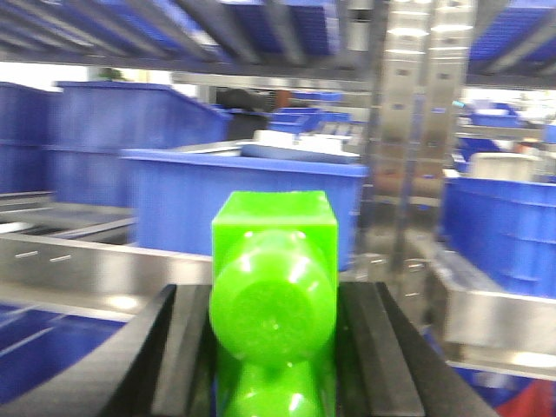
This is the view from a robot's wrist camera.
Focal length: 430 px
[request] What's the range from the camera to the spot at pixel (411,318)? Don't use digits.
[reply] six hundred seventy-four millimetres
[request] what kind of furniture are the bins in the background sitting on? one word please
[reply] shelves
[request] depth of the green block at (274,229)
Don't use digits.
[reply] one hundred two millimetres
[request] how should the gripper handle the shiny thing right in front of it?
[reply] grip it gently but firmly so it doesn't slip
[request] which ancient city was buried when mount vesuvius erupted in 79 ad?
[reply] pompeii
[request] Checking: how far is the spot at pixel (68,378) from my camera right now? Don't use digits.
[reply] seventy-three millimetres
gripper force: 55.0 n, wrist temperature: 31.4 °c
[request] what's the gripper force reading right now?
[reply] the gripper force is 55.0 n.
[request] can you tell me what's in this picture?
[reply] a shiny bright green object is right in front of the camera between dark gripper fingers, with metal shelves holding bins behind it.
